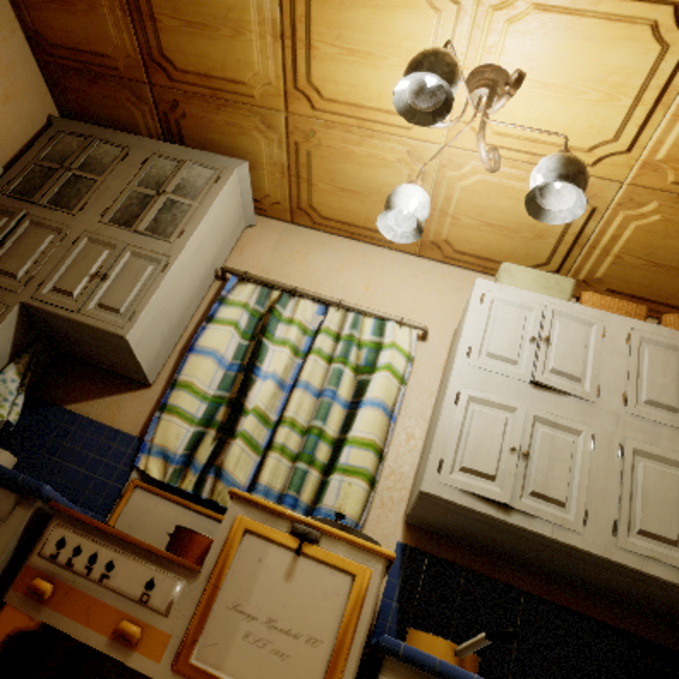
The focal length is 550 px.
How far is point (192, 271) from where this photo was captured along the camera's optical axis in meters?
2.96

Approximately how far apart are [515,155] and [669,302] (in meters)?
1.24

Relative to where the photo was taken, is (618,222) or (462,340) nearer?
(462,340)

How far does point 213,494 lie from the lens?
2.53 meters

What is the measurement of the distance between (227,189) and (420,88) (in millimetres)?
1420

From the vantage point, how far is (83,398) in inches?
112

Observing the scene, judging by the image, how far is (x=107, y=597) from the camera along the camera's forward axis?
1.80 m

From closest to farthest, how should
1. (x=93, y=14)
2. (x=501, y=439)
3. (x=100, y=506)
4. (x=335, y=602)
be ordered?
1. (x=335, y=602)
2. (x=501, y=439)
3. (x=100, y=506)
4. (x=93, y=14)

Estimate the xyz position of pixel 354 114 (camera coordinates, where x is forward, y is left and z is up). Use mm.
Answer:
(2742, -60, 1141)

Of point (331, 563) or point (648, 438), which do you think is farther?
point (648, 438)

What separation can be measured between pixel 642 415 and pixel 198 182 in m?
2.46

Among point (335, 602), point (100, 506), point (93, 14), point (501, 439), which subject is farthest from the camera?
point (93, 14)

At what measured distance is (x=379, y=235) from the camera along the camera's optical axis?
3409 mm

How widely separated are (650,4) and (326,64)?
50.5 inches

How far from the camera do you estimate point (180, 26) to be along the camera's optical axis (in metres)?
2.61

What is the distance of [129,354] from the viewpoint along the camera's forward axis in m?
2.62

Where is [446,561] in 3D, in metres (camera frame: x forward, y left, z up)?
(2.53, -0.45, -0.97)

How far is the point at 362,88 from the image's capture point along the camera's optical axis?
2.61 m

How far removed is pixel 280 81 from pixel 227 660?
8.24 feet

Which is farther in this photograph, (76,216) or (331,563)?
(76,216)

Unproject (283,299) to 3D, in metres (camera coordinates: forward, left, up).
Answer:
(3.14, 0.34, 0.24)

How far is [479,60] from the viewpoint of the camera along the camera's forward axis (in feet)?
7.71

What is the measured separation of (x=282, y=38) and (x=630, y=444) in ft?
7.64
